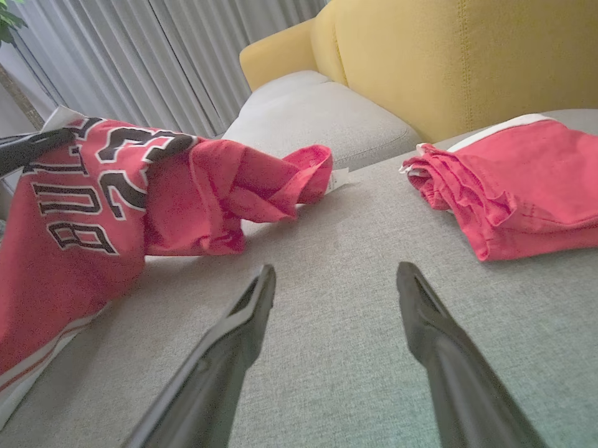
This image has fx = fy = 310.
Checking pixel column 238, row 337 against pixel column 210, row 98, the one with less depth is pixel column 238, row 337.
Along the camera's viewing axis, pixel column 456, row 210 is 0.21 m out.
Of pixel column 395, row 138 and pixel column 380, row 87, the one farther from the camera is pixel column 380, row 87.
